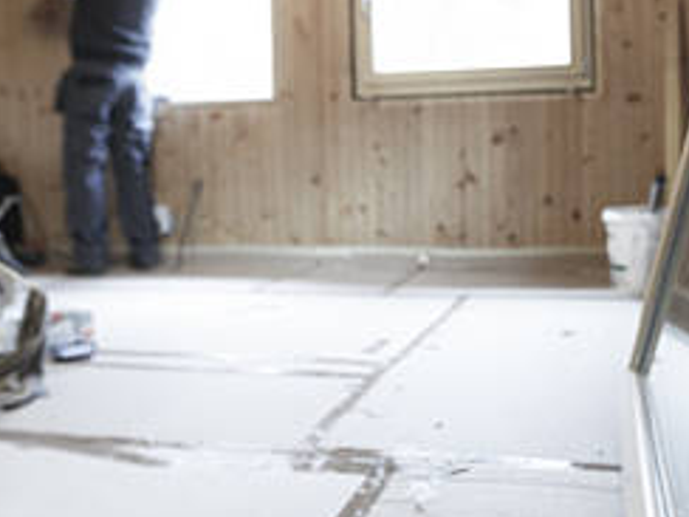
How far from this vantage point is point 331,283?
3.11 metres

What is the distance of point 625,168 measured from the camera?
3.32 meters

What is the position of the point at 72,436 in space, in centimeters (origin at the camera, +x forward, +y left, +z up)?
(151, 51, -34)

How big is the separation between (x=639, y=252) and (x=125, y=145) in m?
2.70

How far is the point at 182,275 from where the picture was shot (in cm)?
367

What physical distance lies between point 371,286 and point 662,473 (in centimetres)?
205

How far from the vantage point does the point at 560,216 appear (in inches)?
136

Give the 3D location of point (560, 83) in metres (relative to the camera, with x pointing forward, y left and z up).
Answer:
(3.37, -1.14, 0.92)

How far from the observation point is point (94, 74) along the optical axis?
3.74 meters

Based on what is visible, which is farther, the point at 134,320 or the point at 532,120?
the point at 532,120

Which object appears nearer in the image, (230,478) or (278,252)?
(230,478)

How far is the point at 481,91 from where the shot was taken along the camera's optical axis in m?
3.52

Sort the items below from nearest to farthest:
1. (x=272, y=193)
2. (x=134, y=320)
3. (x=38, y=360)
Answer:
(x=38, y=360), (x=134, y=320), (x=272, y=193)

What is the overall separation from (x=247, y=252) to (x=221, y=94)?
925mm

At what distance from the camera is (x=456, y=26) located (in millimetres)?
3553

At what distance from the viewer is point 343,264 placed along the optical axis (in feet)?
12.1

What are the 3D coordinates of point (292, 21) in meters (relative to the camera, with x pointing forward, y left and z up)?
(3.87, 0.26, 1.34)

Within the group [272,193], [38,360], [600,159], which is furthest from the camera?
[272,193]

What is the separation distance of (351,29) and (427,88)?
55 cm

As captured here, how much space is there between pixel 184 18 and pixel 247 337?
260 cm

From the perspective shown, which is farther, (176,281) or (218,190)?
(218,190)

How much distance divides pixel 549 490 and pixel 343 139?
2973 mm

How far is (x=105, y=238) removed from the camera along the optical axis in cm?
399
